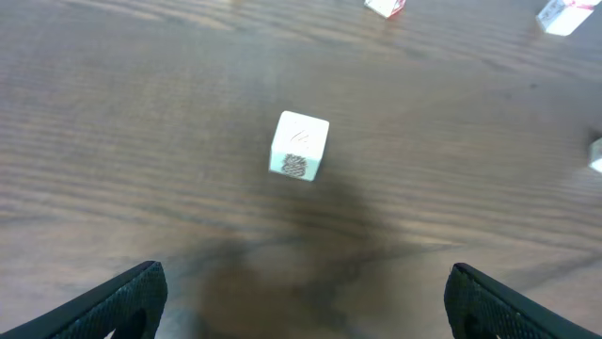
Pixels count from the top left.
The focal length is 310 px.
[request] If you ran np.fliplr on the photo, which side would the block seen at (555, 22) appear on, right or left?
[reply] Left
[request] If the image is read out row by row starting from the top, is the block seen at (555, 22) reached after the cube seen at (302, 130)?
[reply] No
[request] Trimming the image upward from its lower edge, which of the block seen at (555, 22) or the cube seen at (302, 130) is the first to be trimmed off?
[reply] The cube
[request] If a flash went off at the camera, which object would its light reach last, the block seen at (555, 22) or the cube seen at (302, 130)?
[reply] The block
